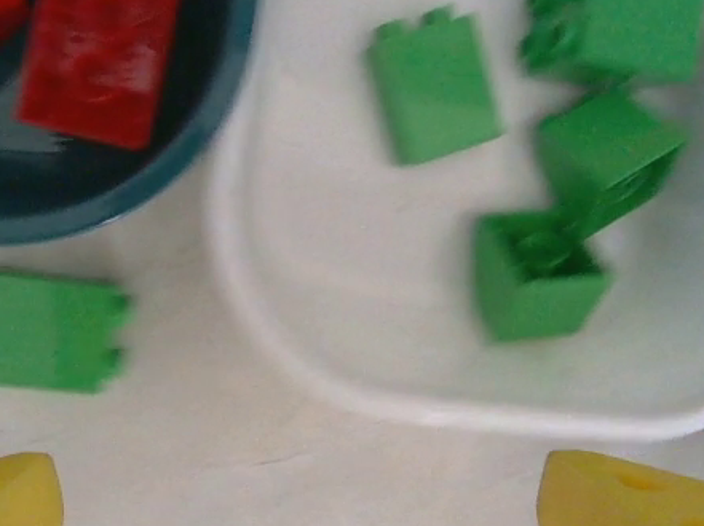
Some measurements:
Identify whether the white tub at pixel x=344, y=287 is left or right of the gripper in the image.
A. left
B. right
B
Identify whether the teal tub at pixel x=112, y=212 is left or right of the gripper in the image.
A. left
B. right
A
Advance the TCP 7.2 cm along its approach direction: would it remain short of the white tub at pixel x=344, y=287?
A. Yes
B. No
A
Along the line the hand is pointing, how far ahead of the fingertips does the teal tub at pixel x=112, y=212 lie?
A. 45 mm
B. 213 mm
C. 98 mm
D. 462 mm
A
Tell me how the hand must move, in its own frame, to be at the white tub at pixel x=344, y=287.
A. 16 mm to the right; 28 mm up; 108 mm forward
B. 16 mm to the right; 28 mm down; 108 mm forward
B
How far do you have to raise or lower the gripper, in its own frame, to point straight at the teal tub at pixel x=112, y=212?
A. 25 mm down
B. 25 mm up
B
